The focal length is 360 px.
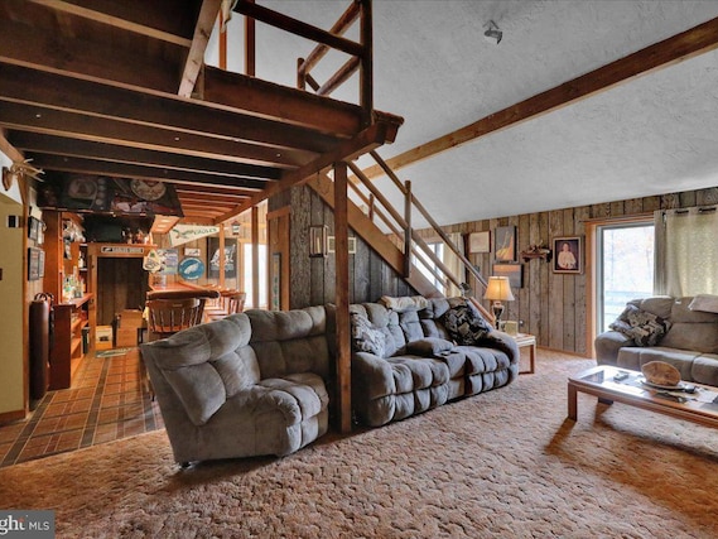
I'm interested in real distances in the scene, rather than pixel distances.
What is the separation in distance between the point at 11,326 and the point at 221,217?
3605 millimetres

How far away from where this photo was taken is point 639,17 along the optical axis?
8.71 feet

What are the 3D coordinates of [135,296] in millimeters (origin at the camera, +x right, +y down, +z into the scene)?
(-4200, 497, 6995)

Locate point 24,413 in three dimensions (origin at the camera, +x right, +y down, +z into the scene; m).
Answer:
(-2.88, 1.24, 3.23)

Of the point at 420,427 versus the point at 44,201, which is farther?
the point at 44,201

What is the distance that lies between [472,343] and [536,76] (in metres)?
2.86

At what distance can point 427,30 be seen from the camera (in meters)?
3.21

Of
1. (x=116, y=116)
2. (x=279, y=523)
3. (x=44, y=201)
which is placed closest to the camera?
(x=279, y=523)

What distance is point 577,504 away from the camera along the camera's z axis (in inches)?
79.0

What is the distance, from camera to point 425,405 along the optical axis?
3299 mm

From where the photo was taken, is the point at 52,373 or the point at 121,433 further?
the point at 52,373

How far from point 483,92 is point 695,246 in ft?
10.4

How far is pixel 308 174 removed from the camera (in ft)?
11.1

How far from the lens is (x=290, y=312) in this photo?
3334mm

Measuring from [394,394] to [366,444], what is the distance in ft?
1.63

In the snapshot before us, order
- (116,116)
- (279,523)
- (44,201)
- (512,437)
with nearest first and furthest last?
(279,523), (116,116), (512,437), (44,201)

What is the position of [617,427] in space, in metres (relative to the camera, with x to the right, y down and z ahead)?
(2.18, 1.33, 2.98)

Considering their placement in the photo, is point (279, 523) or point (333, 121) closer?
point (279, 523)

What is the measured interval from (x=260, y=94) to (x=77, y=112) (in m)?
1.20

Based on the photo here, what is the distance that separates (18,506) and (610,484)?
3409 mm

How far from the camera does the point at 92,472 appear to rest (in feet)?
7.85

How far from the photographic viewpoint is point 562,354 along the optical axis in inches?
215

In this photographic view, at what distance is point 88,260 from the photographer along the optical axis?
6.00 metres
